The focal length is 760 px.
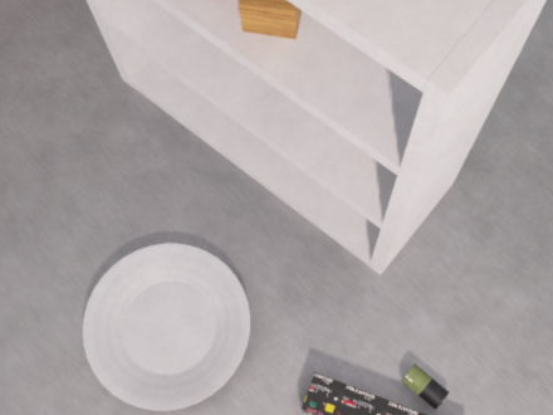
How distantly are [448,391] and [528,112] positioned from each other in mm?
389

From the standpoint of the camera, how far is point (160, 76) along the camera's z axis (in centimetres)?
102.7

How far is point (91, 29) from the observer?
1.076 m

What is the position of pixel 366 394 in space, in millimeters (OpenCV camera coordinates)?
(101, 211, 861)

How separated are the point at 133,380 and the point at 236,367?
124 mm

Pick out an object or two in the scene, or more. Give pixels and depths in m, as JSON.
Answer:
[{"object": "block", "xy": [267, 10], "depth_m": 0.655}, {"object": "plate", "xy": [166, 327], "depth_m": 0.927}, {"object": "battery", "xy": [425, 386], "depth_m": 0.873}]

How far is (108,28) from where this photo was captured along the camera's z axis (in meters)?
0.911

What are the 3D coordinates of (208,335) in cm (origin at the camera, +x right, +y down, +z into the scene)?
(-8.3, 15.4, 92.3)

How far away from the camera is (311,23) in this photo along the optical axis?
69.5cm

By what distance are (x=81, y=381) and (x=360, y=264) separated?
1.202 ft

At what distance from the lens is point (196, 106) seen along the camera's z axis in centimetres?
101.1

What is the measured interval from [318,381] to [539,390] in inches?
10.32

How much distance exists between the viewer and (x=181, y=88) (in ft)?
3.347

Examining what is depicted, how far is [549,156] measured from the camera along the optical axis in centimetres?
98.9

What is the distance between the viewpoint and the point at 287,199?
0.963 meters
